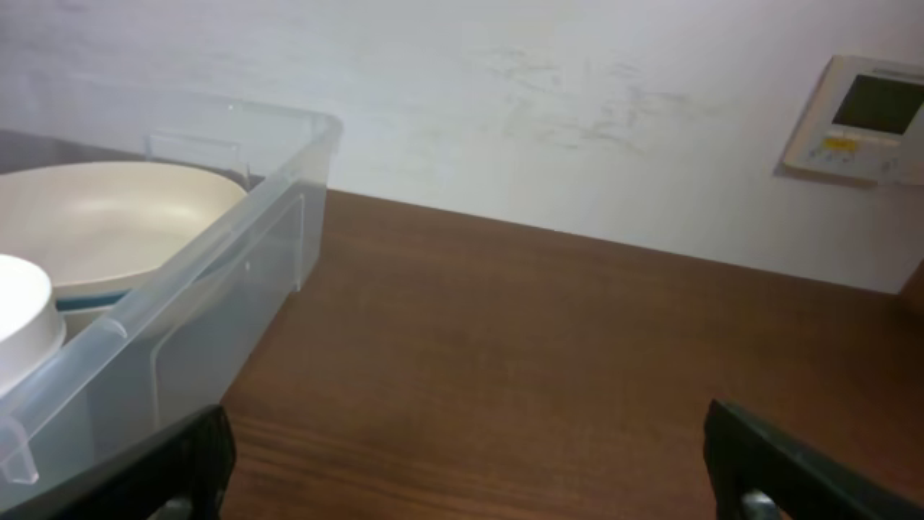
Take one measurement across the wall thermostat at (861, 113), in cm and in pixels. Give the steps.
Physical size ≈ 13.4 cm
Edges: (852, 178), (870, 60)
Apparent size = √((870 - 852)² + (178 - 60)²) = 119 px
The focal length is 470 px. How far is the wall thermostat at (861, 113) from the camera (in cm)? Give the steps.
Distance from the camera = focal length · physical size / apparent size = 470 · 13.4 / 119 = 52.9 cm
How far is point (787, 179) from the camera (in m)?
0.577
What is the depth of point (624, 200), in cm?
60.9
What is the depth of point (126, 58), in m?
0.582
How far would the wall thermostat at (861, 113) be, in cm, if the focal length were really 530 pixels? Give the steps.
Distance from the camera = focal length · physical size / apparent size = 530 · 13.4 / 119 = 59.7 cm
